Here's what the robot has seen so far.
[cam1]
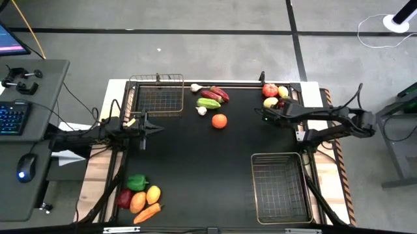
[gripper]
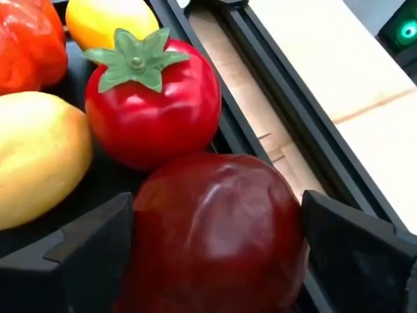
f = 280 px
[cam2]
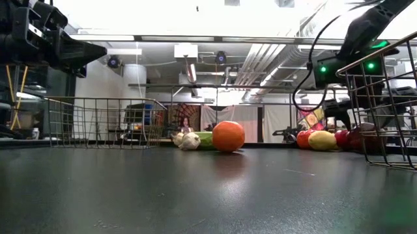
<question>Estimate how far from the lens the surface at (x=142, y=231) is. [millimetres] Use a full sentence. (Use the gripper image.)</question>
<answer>Measured from the camera, the surface at (x=142, y=231) is 101 mm away.</answer>
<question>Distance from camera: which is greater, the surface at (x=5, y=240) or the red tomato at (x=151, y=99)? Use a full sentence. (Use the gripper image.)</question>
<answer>Of the pair the surface at (x=5, y=240) and the red tomato at (x=151, y=99), the one farther out is the surface at (x=5, y=240).</answer>
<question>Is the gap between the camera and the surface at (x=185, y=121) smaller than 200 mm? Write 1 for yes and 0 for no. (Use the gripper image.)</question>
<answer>1</answer>
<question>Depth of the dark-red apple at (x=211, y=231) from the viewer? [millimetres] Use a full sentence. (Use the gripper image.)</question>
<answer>The distance from the camera to the dark-red apple at (x=211, y=231) is 91 mm.</answer>
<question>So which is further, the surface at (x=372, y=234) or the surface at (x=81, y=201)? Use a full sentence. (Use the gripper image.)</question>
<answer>Checking the surface at (x=372, y=234) against the surface at (x=81, y=201), the farther from the camera turns out to be the surface at (x=81, y=201).</answer>
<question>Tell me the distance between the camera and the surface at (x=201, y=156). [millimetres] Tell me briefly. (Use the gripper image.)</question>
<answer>The camera depth at the surface at (x=201, y=156) is 118 mm.</answer>
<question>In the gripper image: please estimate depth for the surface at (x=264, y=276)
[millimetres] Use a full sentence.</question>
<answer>Measured from the camera, the surface at (x=264, y=276) is 94 mm away.</answer>
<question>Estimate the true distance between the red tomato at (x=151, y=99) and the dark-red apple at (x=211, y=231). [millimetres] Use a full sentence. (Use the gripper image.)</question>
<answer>The segment joining the red tomato at (x=151, y=99) and the dark-red apple at (x=211, y=231) has a length of 63 mm.</answer>
